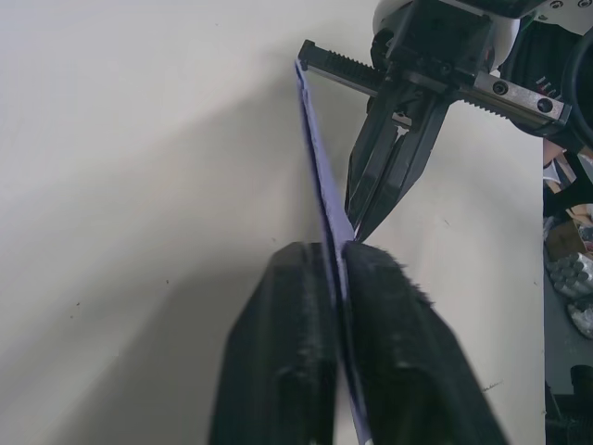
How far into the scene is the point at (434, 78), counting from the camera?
Approx. 157 mm.
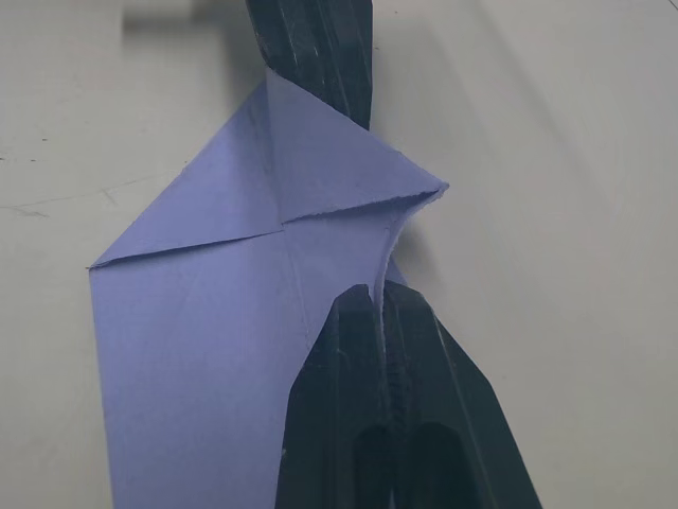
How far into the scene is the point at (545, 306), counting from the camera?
Approx. 118 mm.
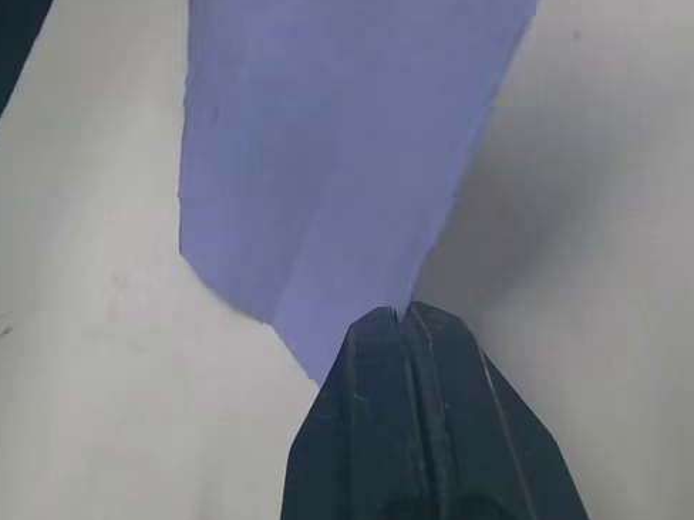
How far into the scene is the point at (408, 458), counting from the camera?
Approx. 61 mm.
